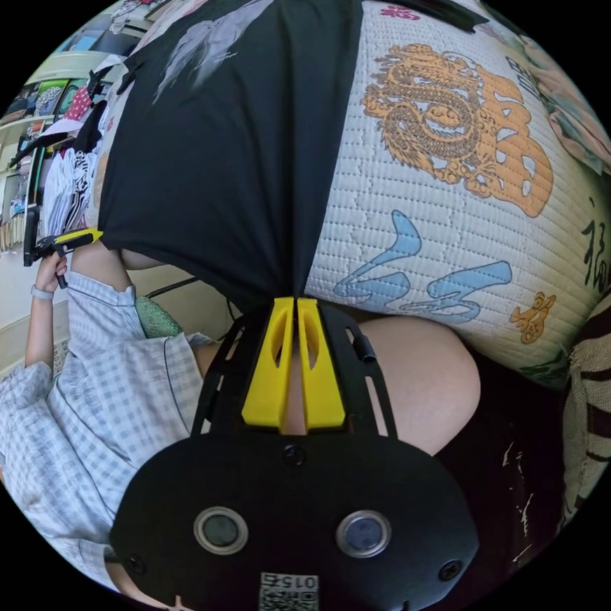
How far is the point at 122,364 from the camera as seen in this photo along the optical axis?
0.601 ft

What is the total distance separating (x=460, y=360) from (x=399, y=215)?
0.131 m

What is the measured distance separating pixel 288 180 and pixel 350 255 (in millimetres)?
82

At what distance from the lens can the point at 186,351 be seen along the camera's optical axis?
0.702 feet

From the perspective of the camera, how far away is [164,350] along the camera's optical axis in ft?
0.724

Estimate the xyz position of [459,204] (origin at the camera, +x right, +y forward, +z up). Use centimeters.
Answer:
(11.7, 11.0, 7.5)

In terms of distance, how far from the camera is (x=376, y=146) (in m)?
0.118

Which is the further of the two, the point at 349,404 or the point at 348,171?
the point at 348,171

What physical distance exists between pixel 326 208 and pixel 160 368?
25.2 centimetres

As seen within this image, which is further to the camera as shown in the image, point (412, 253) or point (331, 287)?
point (331, 287)

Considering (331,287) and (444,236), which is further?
(331,287)

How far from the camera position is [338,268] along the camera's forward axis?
169 mm

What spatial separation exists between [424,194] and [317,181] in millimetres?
83

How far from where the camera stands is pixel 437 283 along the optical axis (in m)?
0.137

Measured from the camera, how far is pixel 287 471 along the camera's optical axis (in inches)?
1.60

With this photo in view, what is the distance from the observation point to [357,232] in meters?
0.148

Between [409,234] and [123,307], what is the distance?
479mm

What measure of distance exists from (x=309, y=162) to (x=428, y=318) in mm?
170

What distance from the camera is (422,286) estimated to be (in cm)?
14.4

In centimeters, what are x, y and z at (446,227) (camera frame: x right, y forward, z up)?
(10.7, 11.9, 5.7)

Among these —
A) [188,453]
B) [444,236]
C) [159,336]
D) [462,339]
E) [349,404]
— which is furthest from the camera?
[159,336]

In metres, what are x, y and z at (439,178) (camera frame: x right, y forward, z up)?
(0.102, 0.110, 0.094)

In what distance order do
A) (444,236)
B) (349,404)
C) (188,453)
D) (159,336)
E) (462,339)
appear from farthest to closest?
(159,336), (462,339), (444,236), (349,404), (188,453)
